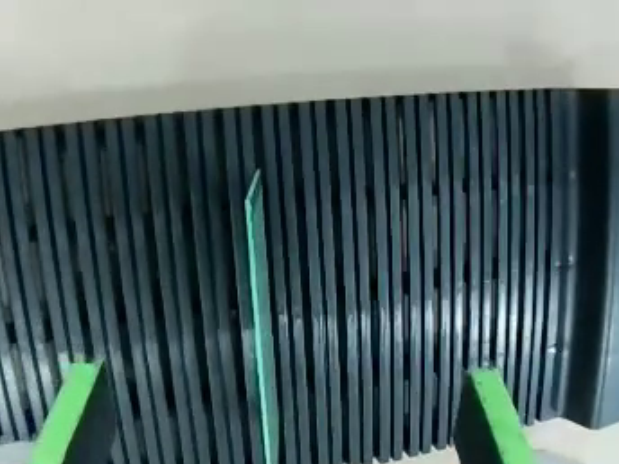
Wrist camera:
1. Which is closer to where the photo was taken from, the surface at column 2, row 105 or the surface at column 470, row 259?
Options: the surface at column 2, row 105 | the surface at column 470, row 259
the surface at column 2, row 105
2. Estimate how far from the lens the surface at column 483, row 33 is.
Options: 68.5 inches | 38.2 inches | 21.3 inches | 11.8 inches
11.8 inches
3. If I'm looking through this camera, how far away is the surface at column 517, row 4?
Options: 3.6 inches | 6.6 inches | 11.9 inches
11.9 inches
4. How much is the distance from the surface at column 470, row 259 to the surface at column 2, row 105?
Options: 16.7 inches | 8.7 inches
8.7 inches
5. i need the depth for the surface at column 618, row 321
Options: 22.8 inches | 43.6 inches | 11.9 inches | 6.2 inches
11.9 inches
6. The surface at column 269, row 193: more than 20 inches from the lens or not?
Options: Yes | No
No
